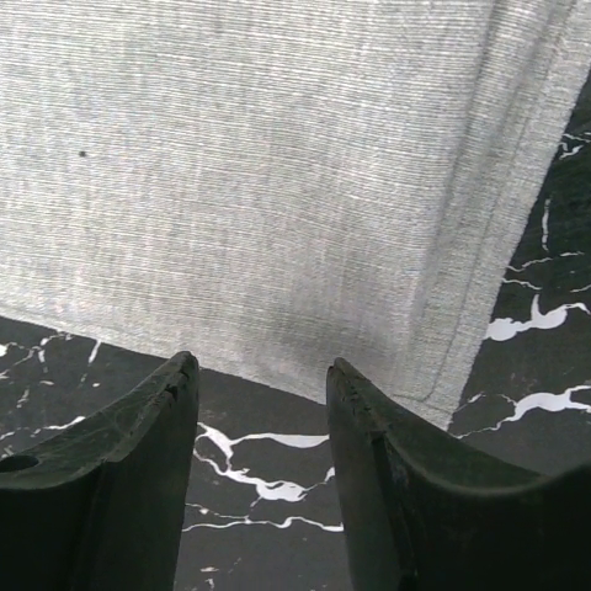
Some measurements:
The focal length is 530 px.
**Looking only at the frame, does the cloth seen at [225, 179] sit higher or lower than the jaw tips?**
In the frame, the cloth seen at [225, 179] appears higher than the jaw tips.

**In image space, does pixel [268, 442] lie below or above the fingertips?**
Pixel [268, 442] appears below the fingertips in the frame.

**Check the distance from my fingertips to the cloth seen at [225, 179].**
0.062 metres in a straight line.

